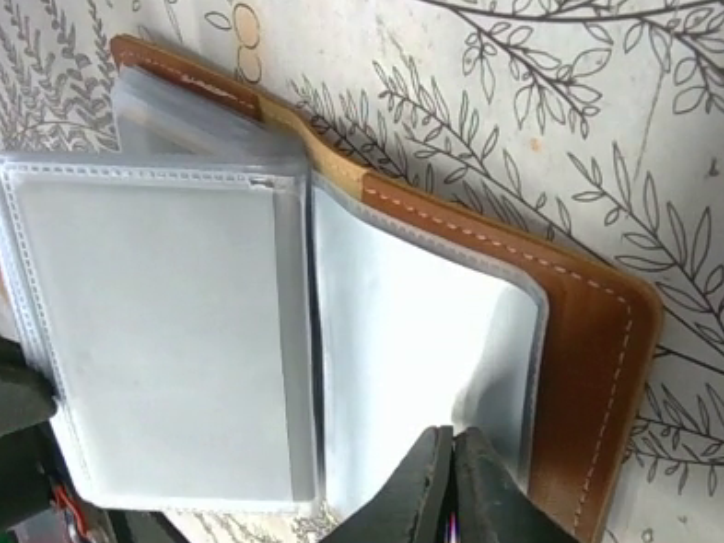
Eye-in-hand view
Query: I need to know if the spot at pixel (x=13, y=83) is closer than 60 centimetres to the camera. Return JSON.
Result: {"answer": true}
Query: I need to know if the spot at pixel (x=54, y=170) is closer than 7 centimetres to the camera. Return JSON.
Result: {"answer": false}
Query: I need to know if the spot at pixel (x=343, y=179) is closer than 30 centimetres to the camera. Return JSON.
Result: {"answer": true}
